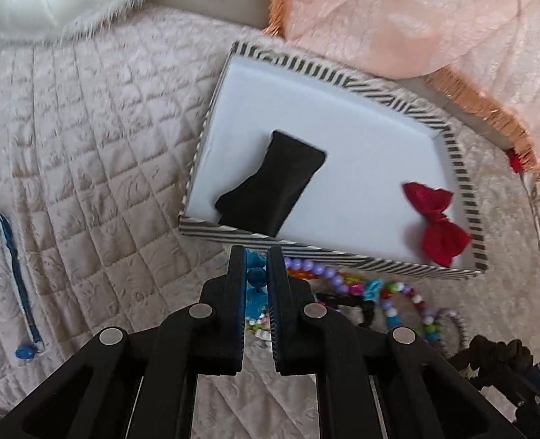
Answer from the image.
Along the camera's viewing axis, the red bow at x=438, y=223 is 28 cm out.
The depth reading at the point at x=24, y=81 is 22 cm.
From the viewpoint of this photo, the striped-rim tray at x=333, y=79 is 32 cm away.
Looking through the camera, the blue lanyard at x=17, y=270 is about 15 cm away.
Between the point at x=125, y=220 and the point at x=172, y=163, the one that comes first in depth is the point at x=125, y=220.
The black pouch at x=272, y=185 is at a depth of 22 cm.
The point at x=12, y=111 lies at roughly 20 cm from the camera.
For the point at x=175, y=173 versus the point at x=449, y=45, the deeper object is the point at x=449, y=45.
